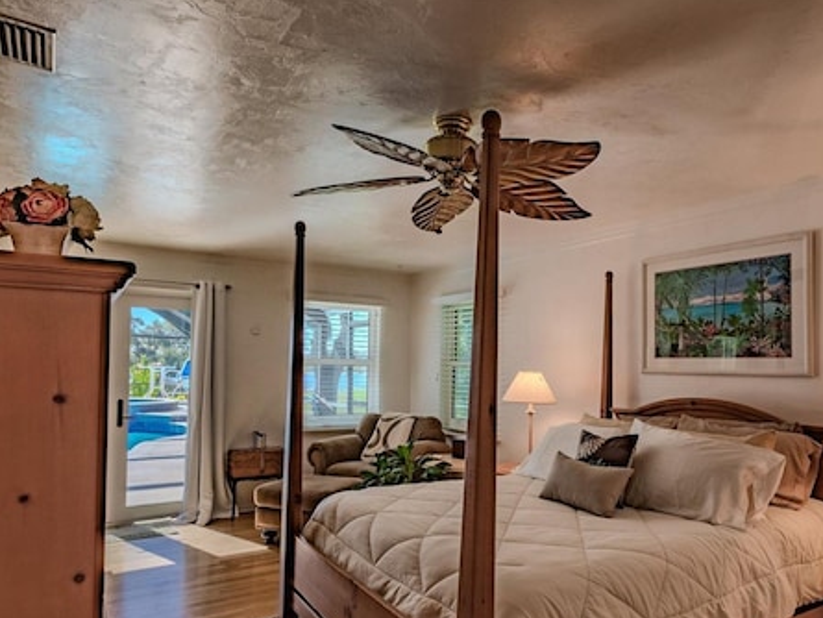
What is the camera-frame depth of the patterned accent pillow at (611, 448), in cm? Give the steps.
Opposite edges: (578, 447), (634, 451)
Real size across the line of sight ≈ 29.1 cm
Size in pixels = √((634 - 578)² + (451 - 447)²) = 56 px
Focal length ≈ 590 px
Distance = focal length · real size / size in pixels = 590 · 29.1 / 56 = 306.6 cm
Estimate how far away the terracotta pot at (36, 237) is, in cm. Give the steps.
Opposite edges: (4, 232), (68, 236)
Real size across the line of sight ≈ 13.0 cm
Size in pixels = √((68 - 4)² + (236 - 232)²) = 64 px
Distance = focal length · real size / size in pixels = 590 · 13.0 / 64 = 119.8 cm
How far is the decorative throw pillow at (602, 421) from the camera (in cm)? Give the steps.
Opposite edges: (580, 418), (631, 425)
Real size across the line of sight ≈ 31.4 cm
Size in pixels = √((631 - 580)² + (425 - 418)²) = 51 px
Distance = focal length · real size / size in pixels = 590 · 31.4 / 51 = 363.3 cm
